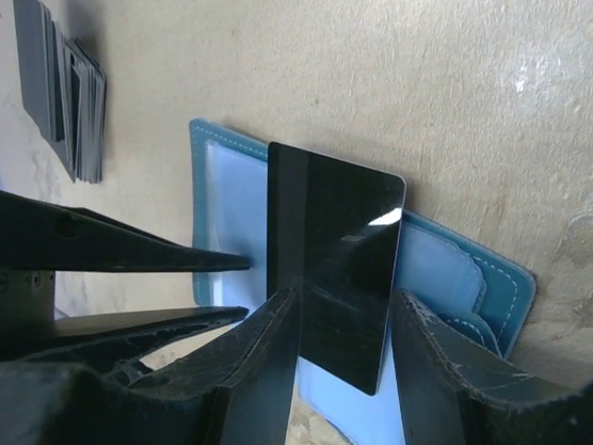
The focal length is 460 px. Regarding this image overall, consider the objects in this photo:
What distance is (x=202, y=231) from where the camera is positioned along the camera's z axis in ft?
0.80

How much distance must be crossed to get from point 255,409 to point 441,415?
0.109 feet

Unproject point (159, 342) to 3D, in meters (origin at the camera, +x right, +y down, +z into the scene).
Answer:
(-0.050, 0.044, 0.178)

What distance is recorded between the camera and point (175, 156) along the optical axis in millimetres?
258

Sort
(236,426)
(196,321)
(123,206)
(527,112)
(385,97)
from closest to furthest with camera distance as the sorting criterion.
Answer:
(236,426)
(527,112)
(385,97)
(196,321)
(123,206)

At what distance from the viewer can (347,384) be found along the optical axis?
0.18m

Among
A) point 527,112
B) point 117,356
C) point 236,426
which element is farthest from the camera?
point 117,356

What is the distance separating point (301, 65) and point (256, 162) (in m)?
0.05

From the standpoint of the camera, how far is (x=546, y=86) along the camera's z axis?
0.11 m

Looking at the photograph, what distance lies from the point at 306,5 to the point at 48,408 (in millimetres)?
156

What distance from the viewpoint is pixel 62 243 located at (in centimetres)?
15.1

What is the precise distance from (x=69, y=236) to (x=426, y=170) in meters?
0.11

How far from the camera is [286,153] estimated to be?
16.1 cm

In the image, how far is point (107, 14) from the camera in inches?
11.11

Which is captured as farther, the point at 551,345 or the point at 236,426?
the point at 551,345

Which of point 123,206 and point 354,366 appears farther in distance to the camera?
point 123,206

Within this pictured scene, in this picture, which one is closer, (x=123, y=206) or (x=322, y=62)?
(x=322, y=62)

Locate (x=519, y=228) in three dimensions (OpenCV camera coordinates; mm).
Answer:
(60, 2, 119)

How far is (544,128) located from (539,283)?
4.1 cm

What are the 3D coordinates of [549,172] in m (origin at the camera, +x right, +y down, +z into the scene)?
(0.064, -0.013, 0.110)

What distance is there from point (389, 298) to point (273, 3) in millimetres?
115

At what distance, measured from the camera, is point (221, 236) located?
23.1 centimetres

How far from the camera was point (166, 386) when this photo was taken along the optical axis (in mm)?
70
